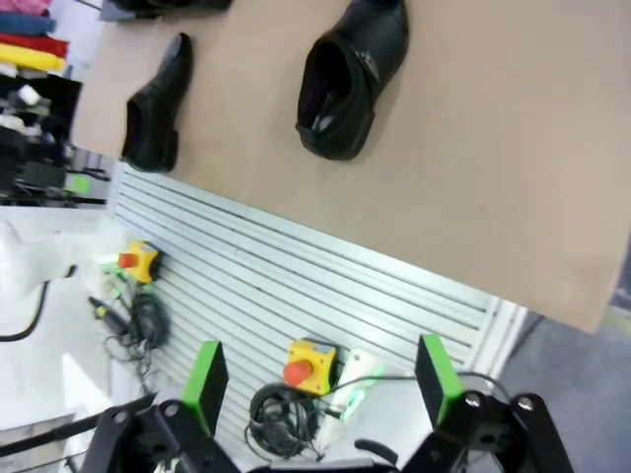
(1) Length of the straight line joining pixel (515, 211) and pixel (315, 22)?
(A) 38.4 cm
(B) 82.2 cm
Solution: (A) 38.4 cm
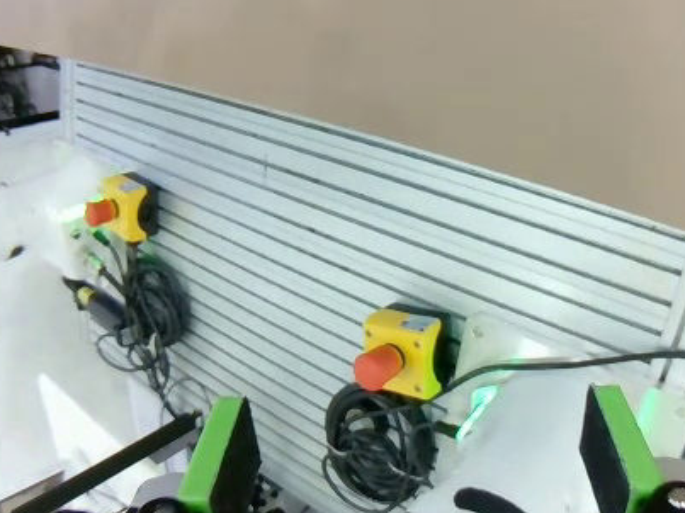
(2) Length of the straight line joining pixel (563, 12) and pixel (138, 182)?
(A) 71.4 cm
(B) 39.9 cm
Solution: (A) 71.4 cm
